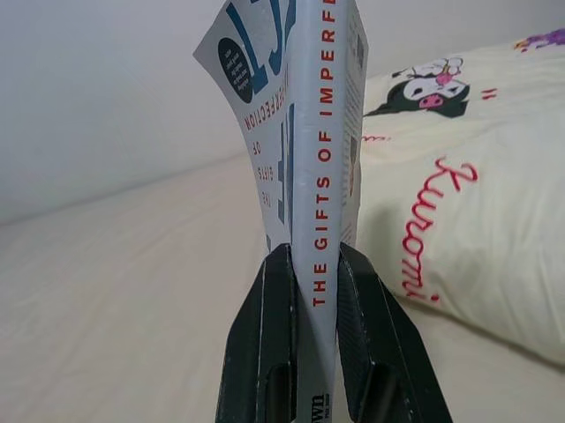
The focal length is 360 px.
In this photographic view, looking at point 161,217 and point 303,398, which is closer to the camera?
point 303,398

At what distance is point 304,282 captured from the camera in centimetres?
8.9

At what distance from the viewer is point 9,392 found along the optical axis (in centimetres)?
43.9

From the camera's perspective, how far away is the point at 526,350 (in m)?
0.264

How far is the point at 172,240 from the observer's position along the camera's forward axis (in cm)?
65.7

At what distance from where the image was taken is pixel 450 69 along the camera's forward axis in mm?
711

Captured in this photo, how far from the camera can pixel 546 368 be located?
0.817 feet

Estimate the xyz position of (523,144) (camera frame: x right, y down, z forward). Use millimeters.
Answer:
(216, -57, 319)

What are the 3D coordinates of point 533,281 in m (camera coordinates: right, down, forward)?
(0.171, 0.051, 0.242)

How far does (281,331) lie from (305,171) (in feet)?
0.128

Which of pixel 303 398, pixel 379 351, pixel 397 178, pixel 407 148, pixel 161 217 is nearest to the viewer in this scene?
pixel 379 351

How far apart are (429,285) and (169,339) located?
0.296 metres

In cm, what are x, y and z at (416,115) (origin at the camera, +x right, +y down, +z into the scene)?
(23.3, -16.4, 62.6)

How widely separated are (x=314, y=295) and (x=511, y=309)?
0.746ft

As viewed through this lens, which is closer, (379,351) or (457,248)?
(379,351)

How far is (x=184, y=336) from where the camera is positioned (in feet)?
1.357

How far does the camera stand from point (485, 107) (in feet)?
1.857

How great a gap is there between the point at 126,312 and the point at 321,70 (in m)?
0.503

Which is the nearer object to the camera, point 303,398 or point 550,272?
point 303,398

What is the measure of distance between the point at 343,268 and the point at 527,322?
8.85 inches

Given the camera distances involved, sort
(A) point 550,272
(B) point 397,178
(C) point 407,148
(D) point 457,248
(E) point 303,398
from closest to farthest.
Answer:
(E) point 303,398 < (A) point 550,272 < (D) point 457,248 < (B) point 397,178 < (C) point 407,148

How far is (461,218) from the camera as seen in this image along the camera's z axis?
292mm

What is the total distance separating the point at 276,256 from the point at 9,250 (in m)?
1.108
